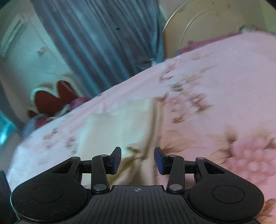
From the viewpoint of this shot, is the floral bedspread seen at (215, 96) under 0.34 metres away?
Yes.

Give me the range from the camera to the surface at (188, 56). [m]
0.428

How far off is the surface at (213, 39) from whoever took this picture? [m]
1.159

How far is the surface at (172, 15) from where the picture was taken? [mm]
1087

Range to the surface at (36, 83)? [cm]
156.0

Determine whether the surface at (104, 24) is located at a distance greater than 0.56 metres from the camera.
Yes.

